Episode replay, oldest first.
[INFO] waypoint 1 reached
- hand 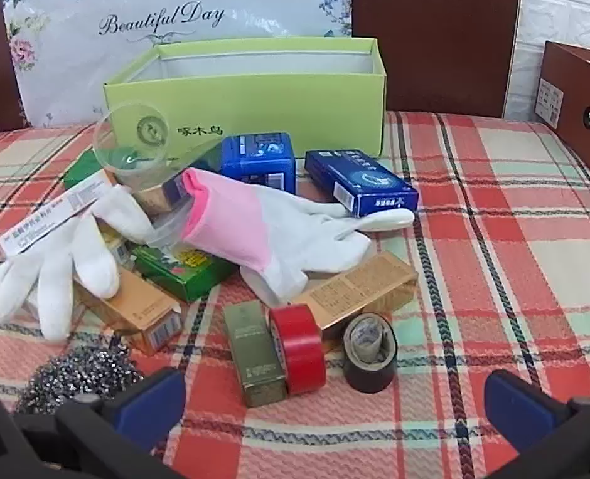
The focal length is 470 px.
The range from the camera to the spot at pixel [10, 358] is 25.8 centimetres.
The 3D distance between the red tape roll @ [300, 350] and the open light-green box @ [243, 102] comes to 27.7 centimetres.
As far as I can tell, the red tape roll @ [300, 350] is 22.0 centimetres from the camera.
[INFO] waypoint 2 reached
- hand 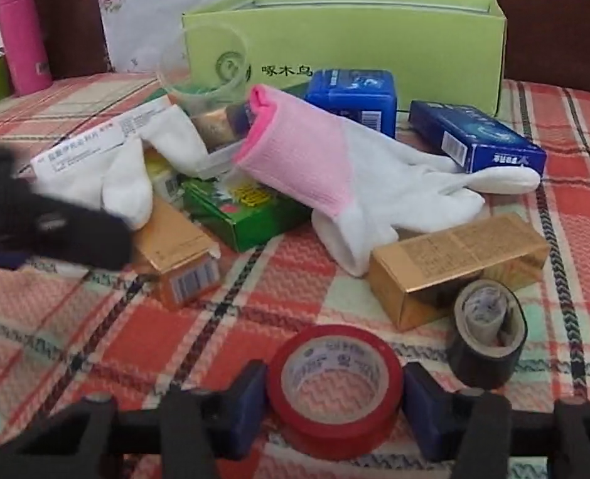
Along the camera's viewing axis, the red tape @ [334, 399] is 13.9 centimetres out.
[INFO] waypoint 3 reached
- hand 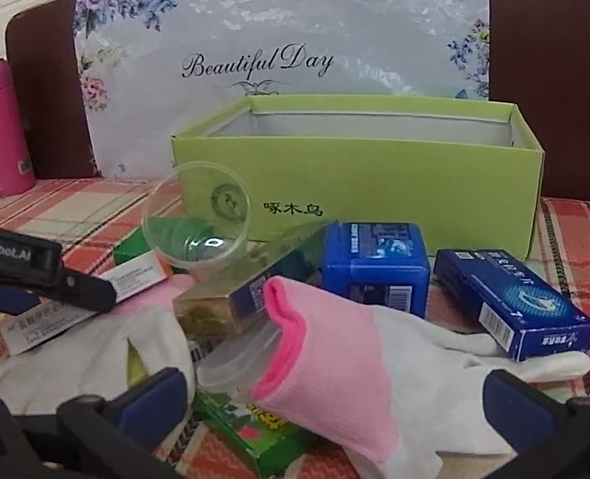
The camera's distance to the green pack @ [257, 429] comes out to 18.5 centimetres.
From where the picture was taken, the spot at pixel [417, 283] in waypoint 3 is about 23.7 centimetres away.
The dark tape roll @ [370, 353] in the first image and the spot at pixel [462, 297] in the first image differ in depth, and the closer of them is the dark tape roll @ [370, 353] in the first image.
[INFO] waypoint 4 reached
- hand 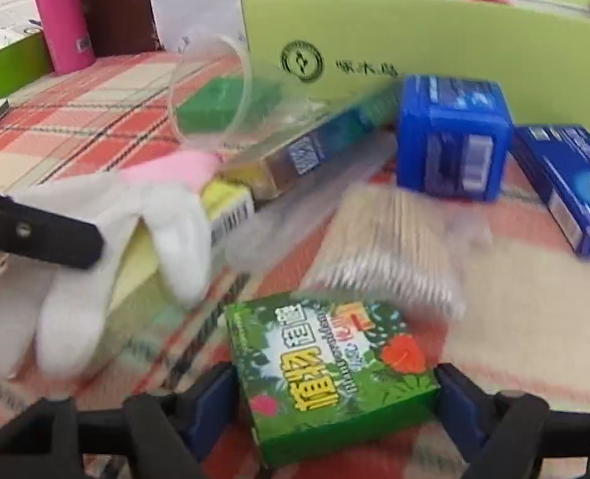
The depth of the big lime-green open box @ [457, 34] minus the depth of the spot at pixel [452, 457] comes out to 13.6 centimetres.
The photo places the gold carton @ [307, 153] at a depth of 24.2 centimetres.
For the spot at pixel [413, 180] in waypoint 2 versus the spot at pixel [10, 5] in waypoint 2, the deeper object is the spot at pixel [10, 5] in waypoint 2.
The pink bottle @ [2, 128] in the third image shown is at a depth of 54.0 centimetres.
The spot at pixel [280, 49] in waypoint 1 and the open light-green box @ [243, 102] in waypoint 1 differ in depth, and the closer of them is the open light-green box @ [243, 102] in waypoint 1.
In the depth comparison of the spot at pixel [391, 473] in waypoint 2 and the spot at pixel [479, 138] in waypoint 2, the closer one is the spot at pixel [391, 473] in waypoint 2.
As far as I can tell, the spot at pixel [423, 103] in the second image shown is 33.2 centimetres from the camera.
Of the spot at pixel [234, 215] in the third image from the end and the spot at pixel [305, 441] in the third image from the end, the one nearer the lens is the spot at pixel [305, 441] in the third image from the end.
